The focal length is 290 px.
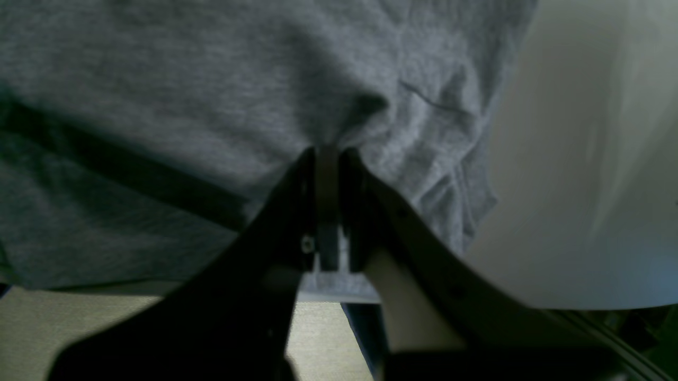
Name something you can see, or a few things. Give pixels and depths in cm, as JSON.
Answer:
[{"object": "T-shirt", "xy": [185, 95], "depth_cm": 13.3}]

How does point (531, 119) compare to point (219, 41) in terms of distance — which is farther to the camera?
point (531, 119)

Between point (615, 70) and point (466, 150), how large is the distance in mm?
137

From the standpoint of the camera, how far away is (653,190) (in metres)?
0.265

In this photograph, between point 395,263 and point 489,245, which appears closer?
point 395,263

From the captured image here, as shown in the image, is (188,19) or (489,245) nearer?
(188,19)

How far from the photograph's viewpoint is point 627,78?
215mm

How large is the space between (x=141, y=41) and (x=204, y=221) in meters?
0.087

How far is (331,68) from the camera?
14.2 cm

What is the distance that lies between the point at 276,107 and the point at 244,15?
0.135ft

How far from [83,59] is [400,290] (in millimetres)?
151

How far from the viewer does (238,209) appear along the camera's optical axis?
154 millimetres

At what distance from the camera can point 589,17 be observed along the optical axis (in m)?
0.188

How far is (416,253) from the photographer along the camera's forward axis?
66 millimetres

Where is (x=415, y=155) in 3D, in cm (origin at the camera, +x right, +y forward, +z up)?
(4.7, 17.9, 2.2)

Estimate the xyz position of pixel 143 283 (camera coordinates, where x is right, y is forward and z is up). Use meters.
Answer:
(-0.105, 0.155, -0.050)

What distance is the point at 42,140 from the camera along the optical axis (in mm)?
125

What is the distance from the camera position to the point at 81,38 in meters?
0.116
